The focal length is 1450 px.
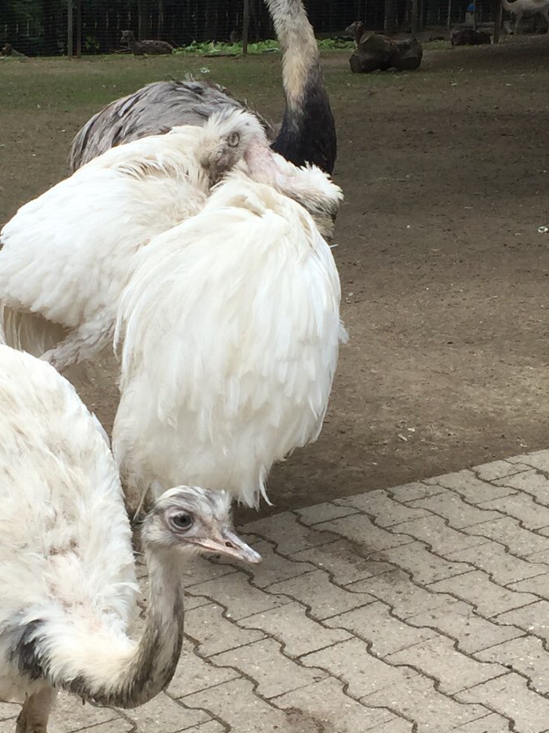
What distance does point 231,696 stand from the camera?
13.8 feet

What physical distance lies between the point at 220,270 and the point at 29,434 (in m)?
1.52

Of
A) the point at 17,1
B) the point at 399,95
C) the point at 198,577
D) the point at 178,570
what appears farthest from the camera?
the point at 17,1

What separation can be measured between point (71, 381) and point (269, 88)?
37.7 ft

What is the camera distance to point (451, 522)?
540 cm

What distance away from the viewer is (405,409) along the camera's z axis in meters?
6.56

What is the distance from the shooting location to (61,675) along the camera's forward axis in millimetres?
2883

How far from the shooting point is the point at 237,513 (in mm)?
5525

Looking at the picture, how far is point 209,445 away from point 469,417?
202 centimetres

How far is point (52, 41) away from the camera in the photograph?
82.7ft

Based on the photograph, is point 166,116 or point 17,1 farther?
point 17,1

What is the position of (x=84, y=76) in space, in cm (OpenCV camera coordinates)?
(-244, -372, 1858)

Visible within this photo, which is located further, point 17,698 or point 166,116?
point 166,116

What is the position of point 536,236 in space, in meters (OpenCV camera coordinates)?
(1.72, -0.85, 9.64)

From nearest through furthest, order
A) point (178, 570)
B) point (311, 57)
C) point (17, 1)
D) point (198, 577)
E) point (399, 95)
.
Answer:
1. point (178, 570)
2. point (198, 577)
3. point (311, 57)
4. point (399, 95)
5. point (17, 1)

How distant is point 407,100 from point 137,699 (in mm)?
13846

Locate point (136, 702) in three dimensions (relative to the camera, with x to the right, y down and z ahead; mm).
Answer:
(-269, 656, 2806)

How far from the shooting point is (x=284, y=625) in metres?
4.65

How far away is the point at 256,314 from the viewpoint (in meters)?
4.71

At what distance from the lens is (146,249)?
5060mm

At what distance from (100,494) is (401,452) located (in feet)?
9.43

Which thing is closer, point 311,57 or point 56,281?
point 56,281

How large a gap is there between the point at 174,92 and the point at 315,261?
8.55 feet
